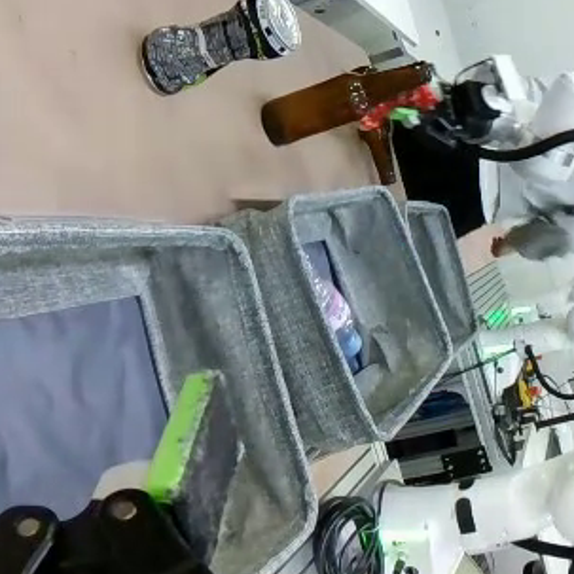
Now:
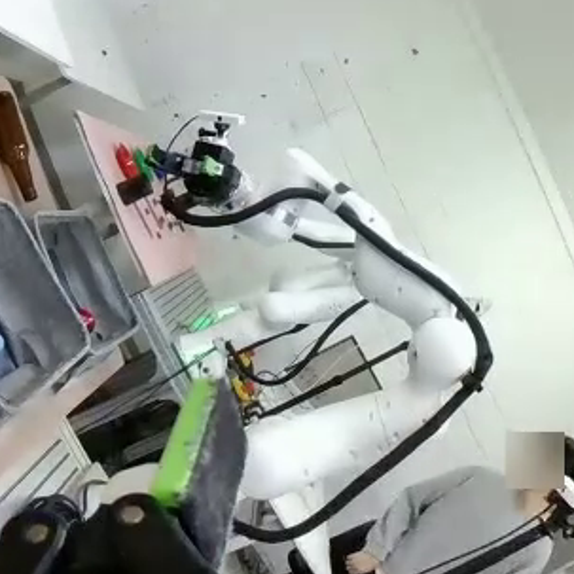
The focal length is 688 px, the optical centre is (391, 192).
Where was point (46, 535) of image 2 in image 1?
on the gripper
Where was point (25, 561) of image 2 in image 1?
on the gripper
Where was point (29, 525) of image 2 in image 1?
on the gripper
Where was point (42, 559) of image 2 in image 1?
on the gripper
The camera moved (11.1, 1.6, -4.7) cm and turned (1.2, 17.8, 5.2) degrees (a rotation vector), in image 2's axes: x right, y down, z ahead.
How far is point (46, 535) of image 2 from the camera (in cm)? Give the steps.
Match in image 1: it moves with the camera, so can't triangulate
Estimated depth ≈ 8.4 cm
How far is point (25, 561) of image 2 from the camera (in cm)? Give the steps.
Match in image 1: it moves with the camera, so can't triangulate
Estimated depth ≈ 7.8 cm
